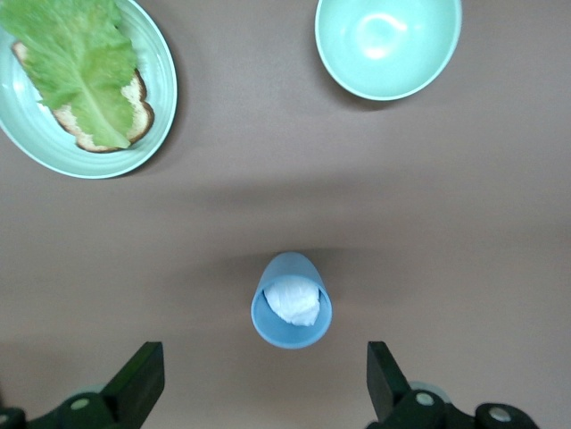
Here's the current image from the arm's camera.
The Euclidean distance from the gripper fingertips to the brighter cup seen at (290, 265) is 8 inches.
